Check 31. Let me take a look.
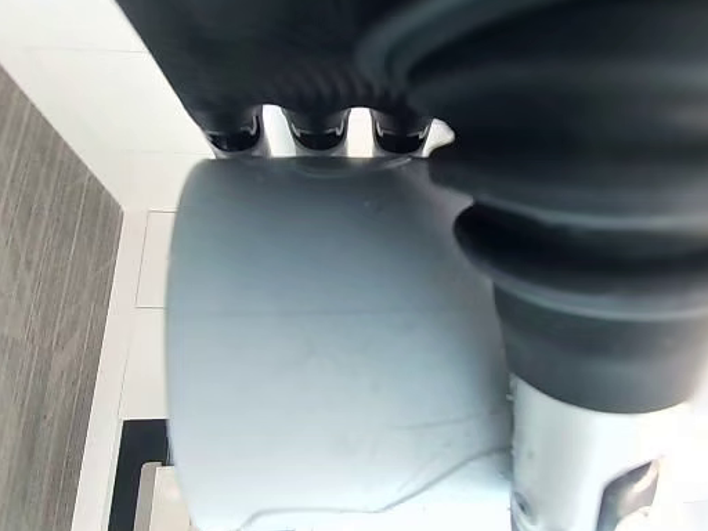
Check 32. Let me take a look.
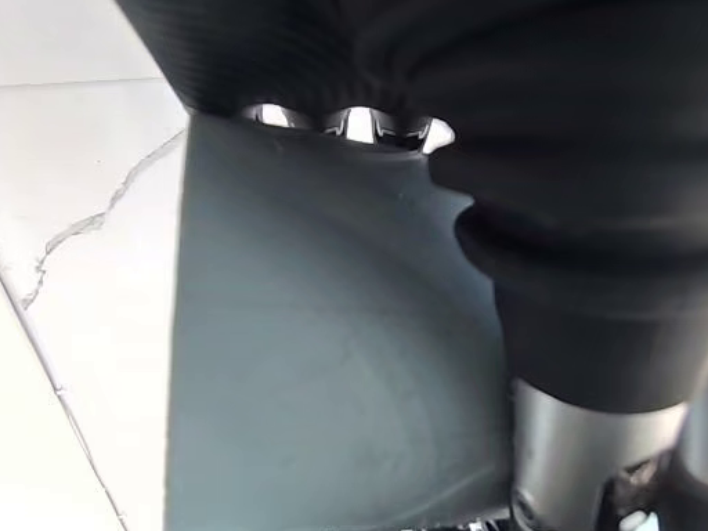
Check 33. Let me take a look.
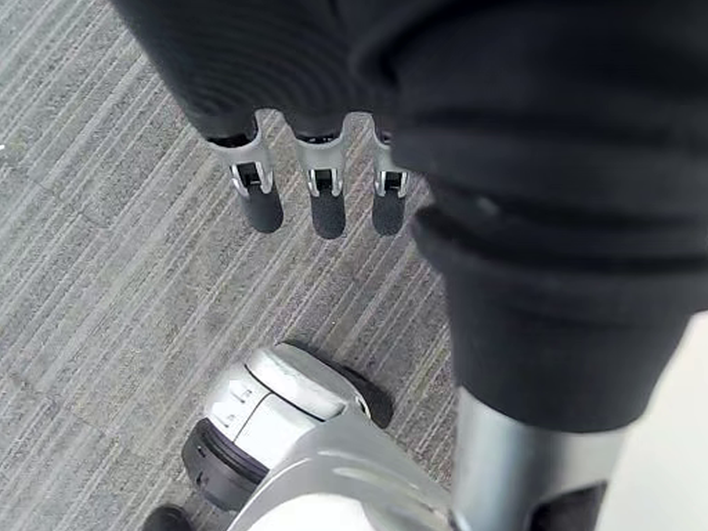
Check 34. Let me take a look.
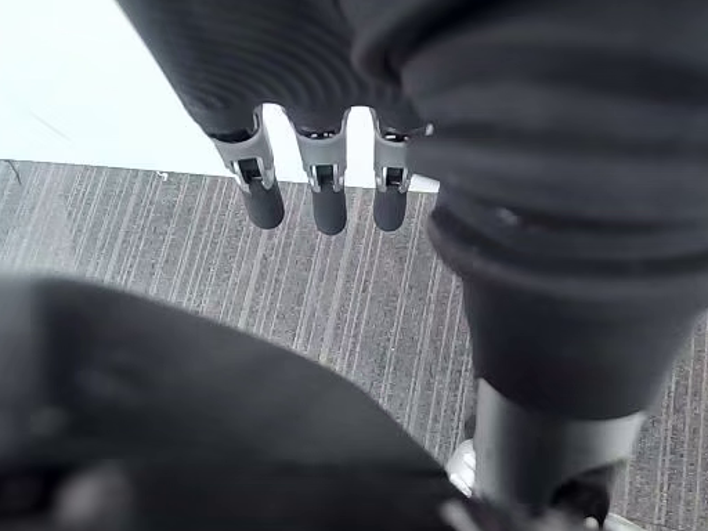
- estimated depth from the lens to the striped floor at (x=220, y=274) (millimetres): 727
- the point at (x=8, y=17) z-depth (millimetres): 481
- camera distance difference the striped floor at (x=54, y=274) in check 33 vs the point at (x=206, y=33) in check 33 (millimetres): 508
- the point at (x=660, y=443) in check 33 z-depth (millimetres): 339
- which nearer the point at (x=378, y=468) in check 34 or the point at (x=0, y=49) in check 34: point at (x=378, y=468) in check 34
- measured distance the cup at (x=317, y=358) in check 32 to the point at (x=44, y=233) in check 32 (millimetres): 575
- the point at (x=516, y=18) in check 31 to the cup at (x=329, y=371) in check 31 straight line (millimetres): 65
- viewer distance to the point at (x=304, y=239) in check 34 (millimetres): 695
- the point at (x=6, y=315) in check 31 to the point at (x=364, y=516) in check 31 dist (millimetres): 1379
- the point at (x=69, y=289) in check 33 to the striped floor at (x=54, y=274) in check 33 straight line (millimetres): 27
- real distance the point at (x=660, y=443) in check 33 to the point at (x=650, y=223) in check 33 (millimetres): 393
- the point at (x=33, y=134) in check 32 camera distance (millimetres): 496
